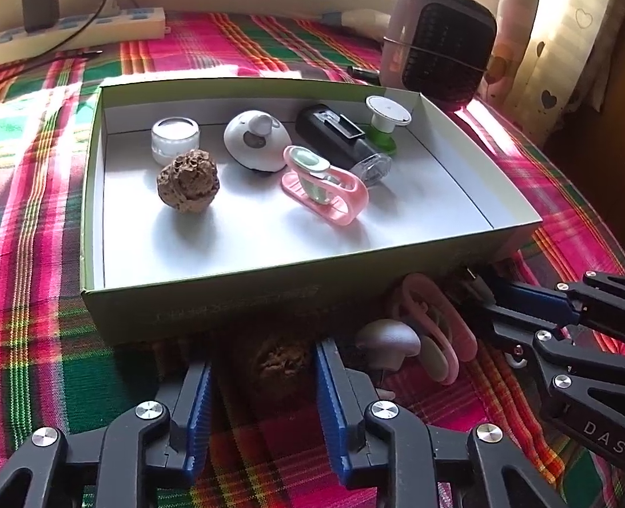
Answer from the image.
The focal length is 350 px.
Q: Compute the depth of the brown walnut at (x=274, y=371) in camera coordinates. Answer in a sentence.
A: The depth of the brown walnut at (x=274, y=371) is 10.7 centimetres.
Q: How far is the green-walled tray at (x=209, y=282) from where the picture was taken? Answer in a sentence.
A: The green-walled tray at (x=209, y=282) is at a depth of 10.3 centimetres.
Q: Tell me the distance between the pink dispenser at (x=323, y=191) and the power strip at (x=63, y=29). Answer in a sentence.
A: The estimated distance from the power strip at (x=63, y=29) to the pink dispenser at (x=323, y=191) is 35.2 centimetres.
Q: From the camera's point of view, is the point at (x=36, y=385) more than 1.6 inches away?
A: Yes
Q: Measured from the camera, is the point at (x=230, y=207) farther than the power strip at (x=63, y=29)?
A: No
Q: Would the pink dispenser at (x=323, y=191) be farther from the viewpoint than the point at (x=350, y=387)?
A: Yes
